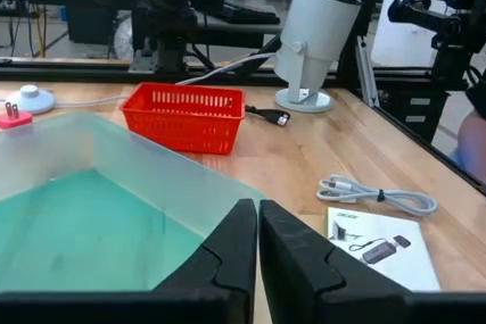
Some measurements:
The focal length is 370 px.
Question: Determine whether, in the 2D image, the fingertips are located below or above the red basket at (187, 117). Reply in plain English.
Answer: The fingertips appear below the red basket at (187, 117) in the 2D image.

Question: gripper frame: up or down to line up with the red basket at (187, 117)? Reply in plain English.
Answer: In the gripper's own frame, pointing straight at the red basket at (187, 117) requires the gripper to move down.

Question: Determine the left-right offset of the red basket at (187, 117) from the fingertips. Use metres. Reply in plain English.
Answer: The sideways correction needed to align the end effector with the red basket at (187, 117) is 0.056 metres left.

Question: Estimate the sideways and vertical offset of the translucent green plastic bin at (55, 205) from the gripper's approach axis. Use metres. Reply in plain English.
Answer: The alignment correction needed for the translucent green plastic bin at (55, 205) in gripper coordinates is 0.177 metres left and 0.118 metres down.

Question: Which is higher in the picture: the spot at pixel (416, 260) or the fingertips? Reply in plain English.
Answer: The fingertips are higher in the picture.

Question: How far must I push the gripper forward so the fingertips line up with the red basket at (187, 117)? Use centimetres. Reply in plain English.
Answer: Projected onto the approach axis, the distance from the fingertips to the red basket at (187, 117) comes to 33.7 centimetres.

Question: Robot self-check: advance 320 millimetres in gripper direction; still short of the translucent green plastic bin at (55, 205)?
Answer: no

